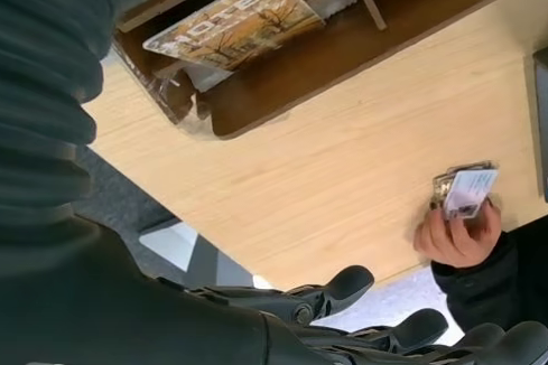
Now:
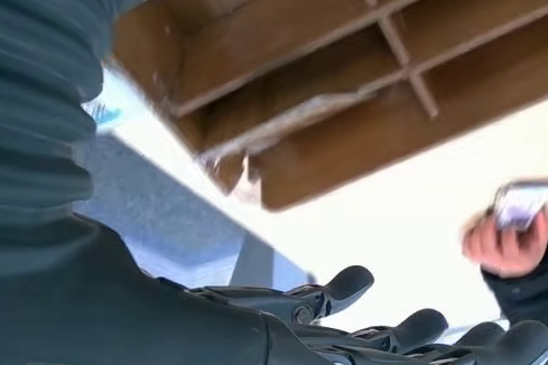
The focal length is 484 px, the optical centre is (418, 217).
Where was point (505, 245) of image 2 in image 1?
[456, 235]
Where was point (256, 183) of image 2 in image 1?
[205, 117]
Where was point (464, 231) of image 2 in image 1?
[413, 226]
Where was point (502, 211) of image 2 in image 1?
[449, 199]
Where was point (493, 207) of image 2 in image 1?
[438, 199]
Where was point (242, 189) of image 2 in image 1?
[192, 122]
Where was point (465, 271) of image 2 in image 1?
[418, 274]
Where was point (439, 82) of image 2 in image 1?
[386, 6]
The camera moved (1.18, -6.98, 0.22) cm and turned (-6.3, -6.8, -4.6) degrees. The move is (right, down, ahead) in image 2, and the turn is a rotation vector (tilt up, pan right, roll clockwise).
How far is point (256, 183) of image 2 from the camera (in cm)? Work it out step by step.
Match in image 1: (205, 117)
Lens distortion: small
With the camera's turn undone = (205, 117) rotated by (6.3, 6.8, 4.6) degrees = (276, 51)
Parallax in y = 51 - 183 = -132 px
Pixels from centre = 51 - 217 = -166 px
Depth = (focal length × move down - pixels from centre × move ahead) / parallax = (484 × (-6.98) - (-166) × 0.22) / (-132) = (-3378.32 - (-36.52)) / (-132) = -3341.8 / (-132) = 25.3 cm
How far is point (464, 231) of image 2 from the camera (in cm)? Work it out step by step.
Match in image 1: (413, 226)
Lens distortion: small
With the camera's turn undone = (413, 226) rotated by (6.3, 6.8, 4.6) degrees = (472, 174)
Parallax in y = 174 - 231 = -57 px
Pixels from centre = 174 - 217 = -43 px
Depth = (focal length × move down - pixels from centre × move ahead) / parallax = (484 × (-6.98) - (-43) × 0.22) / (-57) = (-3378.32 - (-9.46)) / (-57) = -3368.86 / (-57) = 59.1 cm
